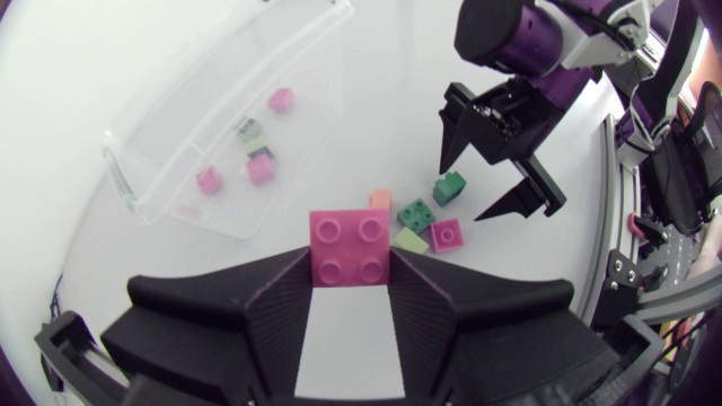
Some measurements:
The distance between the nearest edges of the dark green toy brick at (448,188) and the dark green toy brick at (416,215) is 1.6 cm.
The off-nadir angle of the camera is 22°.
